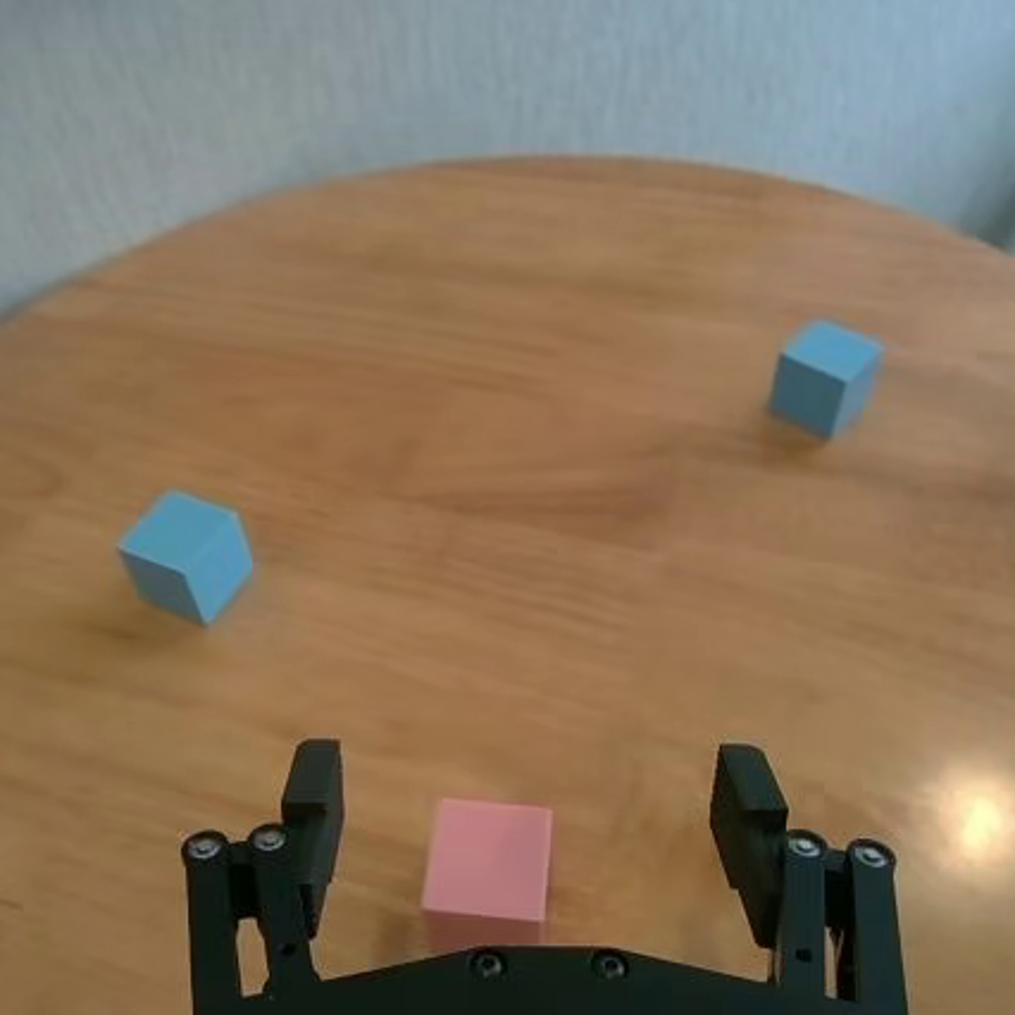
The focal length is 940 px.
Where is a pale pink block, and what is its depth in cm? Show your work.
Position in the image: (489, 863)
Opposite edges: (424, 873), (548, 883)
Size in pixels = √((548 − 424)² + (883 − 873)²) = 124 px
Real size ≈ 3.1 cm
Depth = focal length × real size ÷ size in pixels = 940 × 3.1 ÷ 124 = 23.5 cm
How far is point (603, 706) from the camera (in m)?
0.30
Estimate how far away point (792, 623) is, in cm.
31.8
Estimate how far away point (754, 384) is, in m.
0.41
